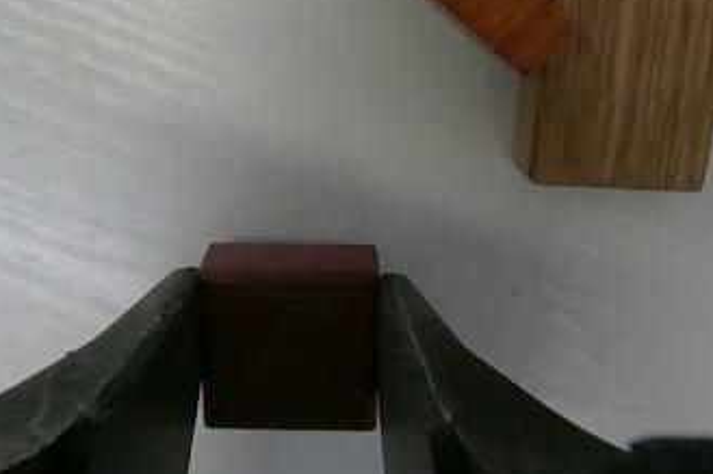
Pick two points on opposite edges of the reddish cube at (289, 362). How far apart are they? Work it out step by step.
Actual span ≈ 3.2 cm
Opposite edges: (289, 243), (289, 429)
Span in the image = 429 - 243 = 186 px
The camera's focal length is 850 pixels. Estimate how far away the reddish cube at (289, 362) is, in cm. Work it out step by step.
Depth = focal length * actual span / span in the image = 850 * 3.2 / 186 = 14.6 cm
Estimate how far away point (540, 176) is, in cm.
14.0
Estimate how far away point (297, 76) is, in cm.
14.9
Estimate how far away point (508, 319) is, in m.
0.162
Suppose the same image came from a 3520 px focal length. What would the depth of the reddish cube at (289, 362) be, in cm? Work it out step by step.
Depth = focal length * actual span / span in the image = 3520 * 3.2 / 186 = 60.6 cm
